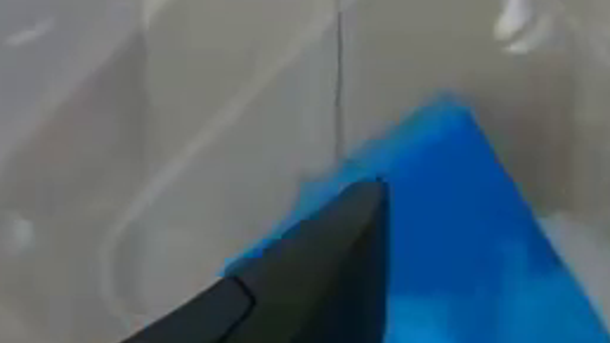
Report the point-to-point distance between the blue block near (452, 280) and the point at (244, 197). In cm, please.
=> 4.8 cm
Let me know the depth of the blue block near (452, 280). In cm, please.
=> 14.4 cm
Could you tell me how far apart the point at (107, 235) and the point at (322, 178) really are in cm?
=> 4.5 cm
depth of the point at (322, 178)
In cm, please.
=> 16.4 cm
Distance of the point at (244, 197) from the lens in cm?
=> 16.6 cm
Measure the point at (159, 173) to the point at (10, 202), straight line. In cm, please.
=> 3.0 cm
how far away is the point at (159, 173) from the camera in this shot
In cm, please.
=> 16.7 cm
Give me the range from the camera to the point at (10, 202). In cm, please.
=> 17.1 cm
